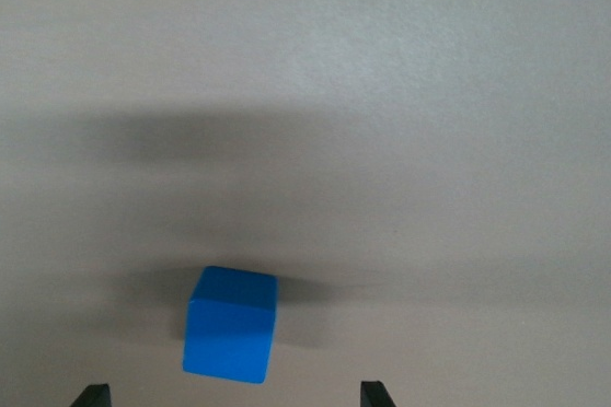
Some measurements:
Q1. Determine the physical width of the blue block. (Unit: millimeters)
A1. 49 millimeters.

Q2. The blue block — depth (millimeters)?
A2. 238 millimeters.

